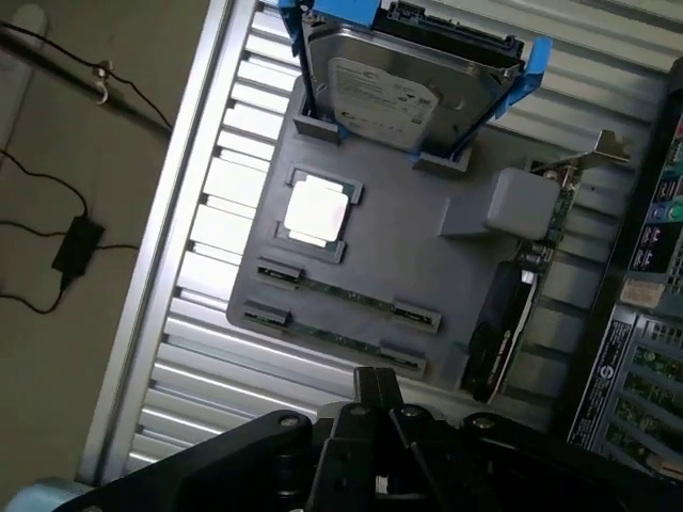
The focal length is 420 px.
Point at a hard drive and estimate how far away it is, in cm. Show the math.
Location: (407, 79)
Opposite edges: (294, 41), (505, 108)
Apparent size = sqrt((505 - 294)^2 + (108 - 41)^2) = 221 px
Real size: about 10.9 cm
Depth = focal length * real size / apparent size = 420 * 10.9 / 221 = 20.7 cm
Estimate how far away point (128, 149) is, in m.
1.176
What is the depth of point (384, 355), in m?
0.322
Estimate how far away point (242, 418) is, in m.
0.346
